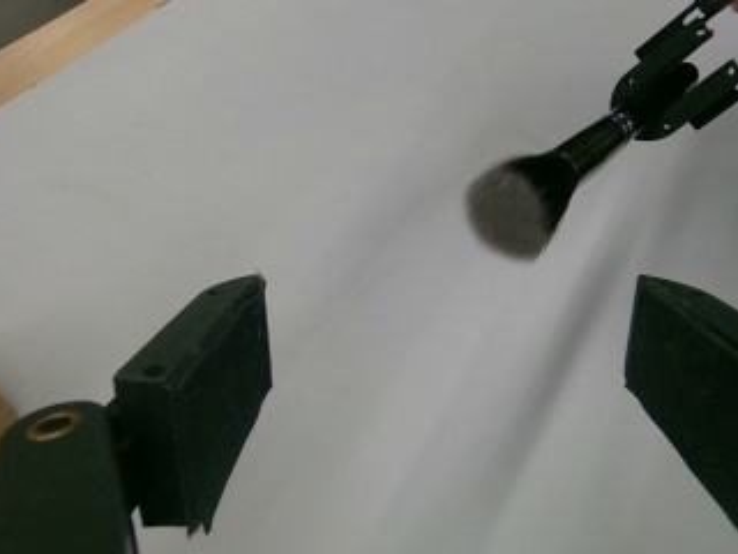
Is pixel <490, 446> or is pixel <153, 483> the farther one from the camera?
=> pixel <490, 446>
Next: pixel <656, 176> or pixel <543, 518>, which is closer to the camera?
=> pixel <543, 518>
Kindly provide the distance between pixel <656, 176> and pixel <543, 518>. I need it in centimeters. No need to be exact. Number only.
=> 21
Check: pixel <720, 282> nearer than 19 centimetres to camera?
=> no
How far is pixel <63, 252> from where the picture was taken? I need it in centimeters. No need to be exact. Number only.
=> 29
